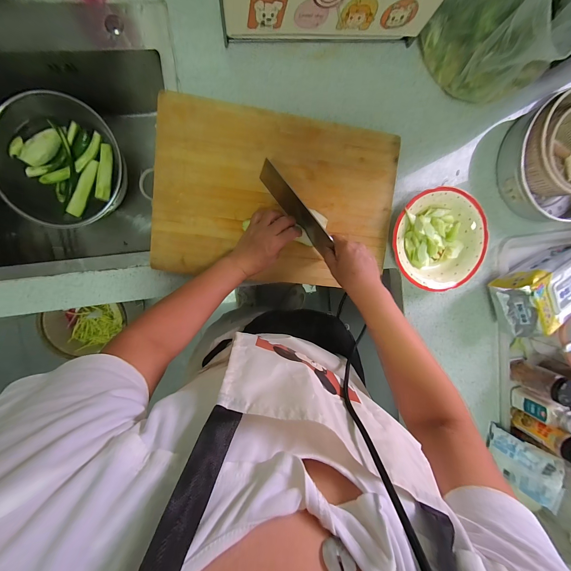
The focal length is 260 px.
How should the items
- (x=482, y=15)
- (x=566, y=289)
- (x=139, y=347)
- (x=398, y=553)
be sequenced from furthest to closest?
1. (x=566, y=289)
2. (x=482, y=15)
3. (x=139, y=347)
4. (x=398, y=553)

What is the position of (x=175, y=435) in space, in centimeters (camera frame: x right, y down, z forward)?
(-8.1, 11.1, 19.0)

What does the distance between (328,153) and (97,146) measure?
49.7 centimetres

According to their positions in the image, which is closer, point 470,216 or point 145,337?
point 145,337

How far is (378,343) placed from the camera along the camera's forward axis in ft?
1.236

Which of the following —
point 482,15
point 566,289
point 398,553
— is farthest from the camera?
point 566,289

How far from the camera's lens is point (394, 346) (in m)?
0.364

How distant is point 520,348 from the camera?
2.069ft

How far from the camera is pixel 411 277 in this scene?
527 millimetres

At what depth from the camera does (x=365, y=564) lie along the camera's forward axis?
0.152 meters

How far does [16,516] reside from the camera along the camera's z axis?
124 mm

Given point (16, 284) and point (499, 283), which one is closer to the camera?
point (16, 284)

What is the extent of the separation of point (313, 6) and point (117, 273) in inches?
21.76

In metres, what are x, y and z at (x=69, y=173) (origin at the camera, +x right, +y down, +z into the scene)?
(-0.475, -0.245, 0.563)

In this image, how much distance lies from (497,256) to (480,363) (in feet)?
0.861

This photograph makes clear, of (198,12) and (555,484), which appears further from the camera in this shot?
(555,484)

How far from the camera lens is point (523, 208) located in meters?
0.546

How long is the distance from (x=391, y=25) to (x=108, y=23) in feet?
1.590

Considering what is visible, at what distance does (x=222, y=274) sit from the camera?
418 mm

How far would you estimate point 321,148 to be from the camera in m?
0.486

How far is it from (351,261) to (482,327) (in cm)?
45.1

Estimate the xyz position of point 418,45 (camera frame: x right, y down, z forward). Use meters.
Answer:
(0.263, -0.474, 0.507)

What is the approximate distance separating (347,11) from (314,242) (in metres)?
0.365
